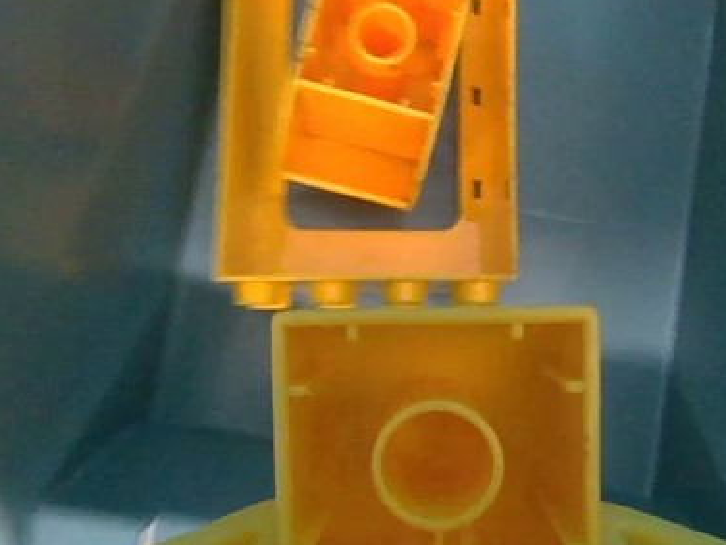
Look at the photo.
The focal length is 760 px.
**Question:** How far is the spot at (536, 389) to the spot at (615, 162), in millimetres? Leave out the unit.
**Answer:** 134

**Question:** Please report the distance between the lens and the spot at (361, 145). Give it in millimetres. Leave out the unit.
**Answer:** 171

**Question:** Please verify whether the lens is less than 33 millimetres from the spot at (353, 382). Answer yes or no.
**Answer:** no

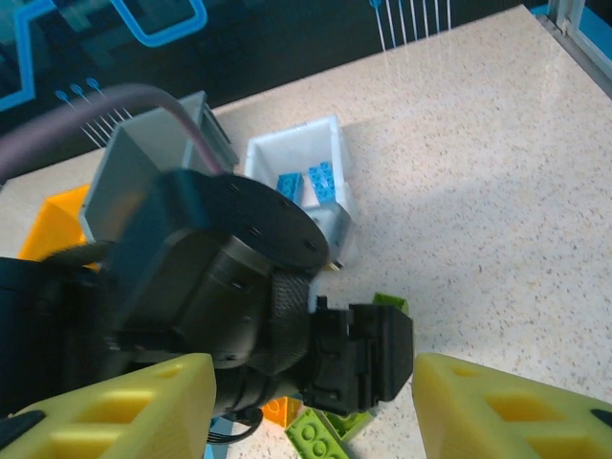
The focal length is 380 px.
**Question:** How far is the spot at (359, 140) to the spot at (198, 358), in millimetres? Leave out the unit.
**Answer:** 491

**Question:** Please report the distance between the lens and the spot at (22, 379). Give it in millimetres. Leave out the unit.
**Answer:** 120

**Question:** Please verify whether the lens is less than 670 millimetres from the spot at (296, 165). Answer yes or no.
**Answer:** yes

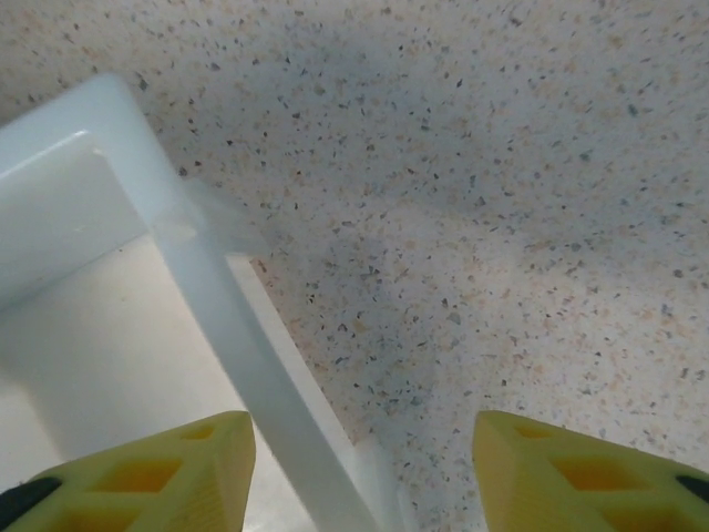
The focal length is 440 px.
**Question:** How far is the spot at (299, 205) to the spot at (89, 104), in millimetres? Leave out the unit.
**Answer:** 85

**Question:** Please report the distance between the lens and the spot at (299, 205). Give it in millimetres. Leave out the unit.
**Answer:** 166

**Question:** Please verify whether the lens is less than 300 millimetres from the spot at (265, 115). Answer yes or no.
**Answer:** yes

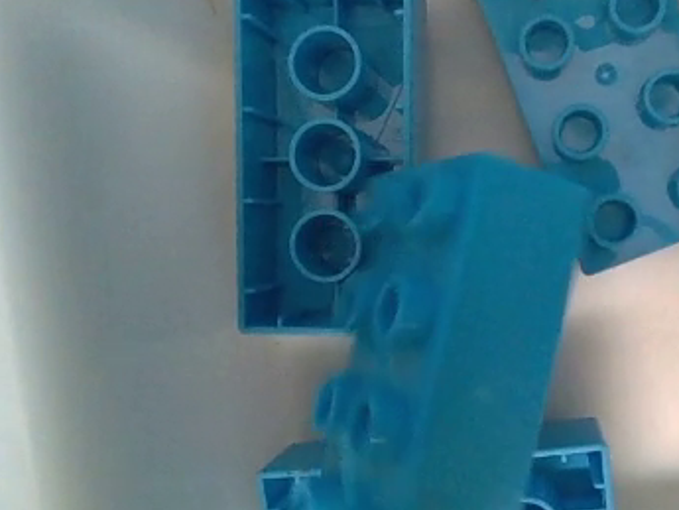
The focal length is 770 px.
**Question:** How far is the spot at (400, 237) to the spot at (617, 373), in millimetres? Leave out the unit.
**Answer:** 66

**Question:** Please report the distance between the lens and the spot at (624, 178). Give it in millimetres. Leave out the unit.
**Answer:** 128

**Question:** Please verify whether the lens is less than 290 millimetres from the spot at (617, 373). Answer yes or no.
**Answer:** yes

